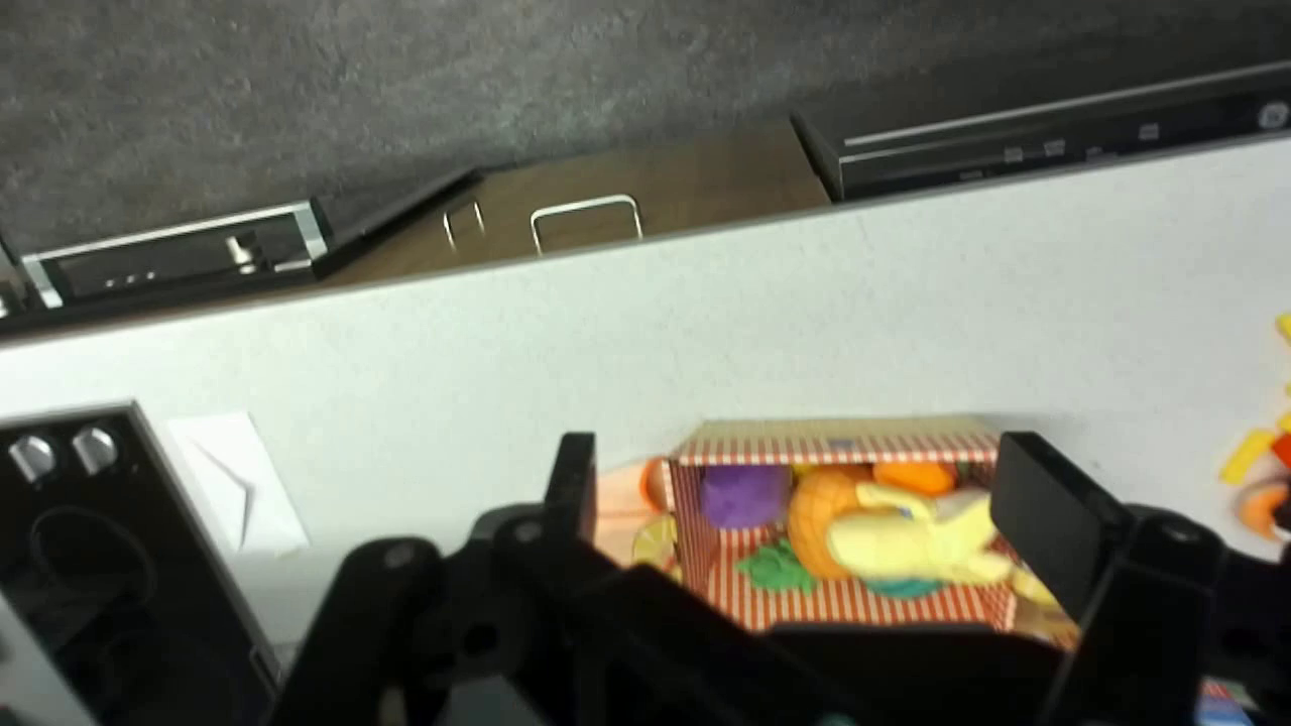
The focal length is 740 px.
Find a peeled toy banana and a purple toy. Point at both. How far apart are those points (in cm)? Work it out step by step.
Peeled toy banana: at (914, 542), depth ≈ 52.5 cm
Purple toy: at (744, 494), depth ≈ 60.6 cm
Difference across the image ≈ 11.1 cm
Depth difference = 60.6 − 52.5 = 8.1 cm
Straight-line distance = √(difference across the image² + depth difference²) = √(11.1² + 8.1²) = 13.7 cm
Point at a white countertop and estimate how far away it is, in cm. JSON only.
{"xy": [455, 354], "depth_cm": 68.0}
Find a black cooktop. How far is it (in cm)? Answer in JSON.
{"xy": [92, 565], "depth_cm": 84.4}
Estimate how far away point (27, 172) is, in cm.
170.0
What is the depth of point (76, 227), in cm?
175.2
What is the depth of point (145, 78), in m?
1.567
